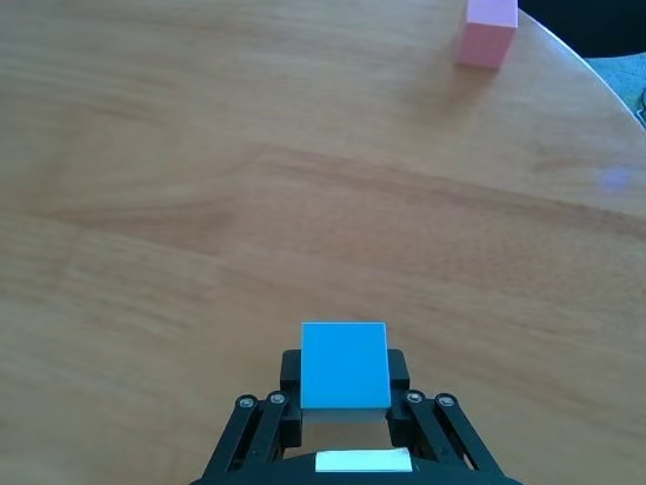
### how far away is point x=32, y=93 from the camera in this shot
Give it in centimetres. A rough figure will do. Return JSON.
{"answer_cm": 28}

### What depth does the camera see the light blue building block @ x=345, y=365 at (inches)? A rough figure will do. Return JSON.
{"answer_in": 6}

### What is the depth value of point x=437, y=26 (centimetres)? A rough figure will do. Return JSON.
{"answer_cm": 32}

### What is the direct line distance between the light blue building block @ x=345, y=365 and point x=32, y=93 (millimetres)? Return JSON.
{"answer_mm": 267}

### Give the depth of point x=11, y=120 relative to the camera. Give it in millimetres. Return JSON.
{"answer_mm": 272}

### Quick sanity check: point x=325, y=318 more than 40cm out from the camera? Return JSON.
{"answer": false}

